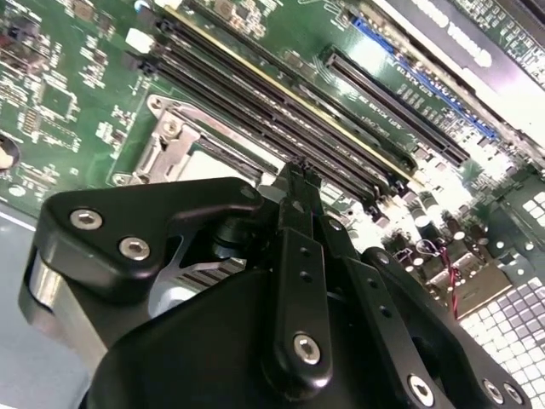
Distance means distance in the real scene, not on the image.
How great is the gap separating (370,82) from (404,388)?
0.423ft

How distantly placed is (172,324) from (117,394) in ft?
0.05

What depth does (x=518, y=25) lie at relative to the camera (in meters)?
0.15

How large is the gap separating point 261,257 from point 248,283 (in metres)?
0.02

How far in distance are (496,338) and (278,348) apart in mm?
176

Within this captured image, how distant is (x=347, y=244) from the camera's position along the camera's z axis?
117mm

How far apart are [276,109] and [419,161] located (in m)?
0.08

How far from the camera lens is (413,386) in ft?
0.21

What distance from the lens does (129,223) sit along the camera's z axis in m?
0.08

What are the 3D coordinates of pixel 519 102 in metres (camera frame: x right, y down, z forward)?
(0.071, -0.029, 0.096)

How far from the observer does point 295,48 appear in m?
0.15

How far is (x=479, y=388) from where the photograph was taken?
7.5cm

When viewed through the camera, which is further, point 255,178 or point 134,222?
point 255,178

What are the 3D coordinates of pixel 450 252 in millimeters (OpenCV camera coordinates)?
(112, 31, 211)

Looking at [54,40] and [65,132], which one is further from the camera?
[65,132]

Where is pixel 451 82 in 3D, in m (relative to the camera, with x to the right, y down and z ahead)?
(0.050, -0.033, 0.092)

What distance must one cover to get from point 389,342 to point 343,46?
0.13 meters

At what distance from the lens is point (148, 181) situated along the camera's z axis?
193mm

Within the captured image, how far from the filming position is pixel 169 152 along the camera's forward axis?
0.18 m

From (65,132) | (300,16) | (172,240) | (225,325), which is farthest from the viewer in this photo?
(65,132)

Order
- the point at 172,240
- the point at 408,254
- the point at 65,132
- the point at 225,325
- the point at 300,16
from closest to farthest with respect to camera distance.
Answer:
the point at 225,325, the point at 172,240, the point at 300,16, the point at 65,132, the point at 408,254

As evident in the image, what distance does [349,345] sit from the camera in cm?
7.8

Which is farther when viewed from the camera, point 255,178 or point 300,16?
point 255,178
